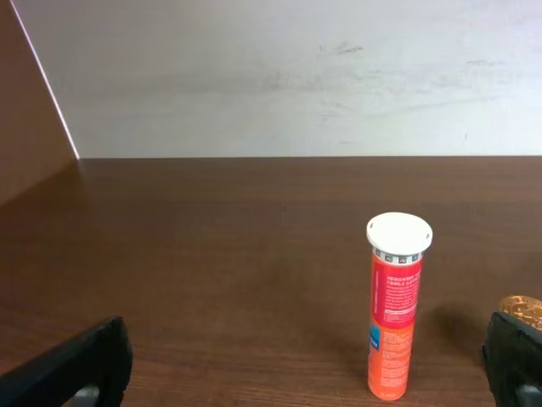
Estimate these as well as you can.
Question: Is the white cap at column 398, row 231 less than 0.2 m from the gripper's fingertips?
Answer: Yes

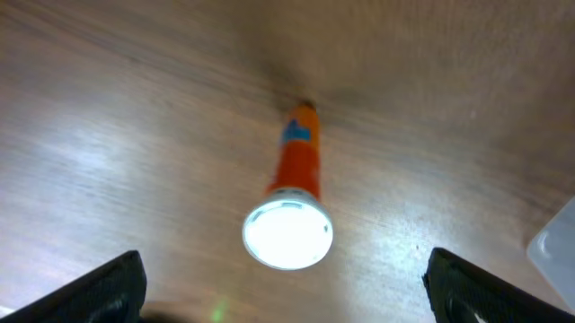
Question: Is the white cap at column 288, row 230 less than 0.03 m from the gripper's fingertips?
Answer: Yes

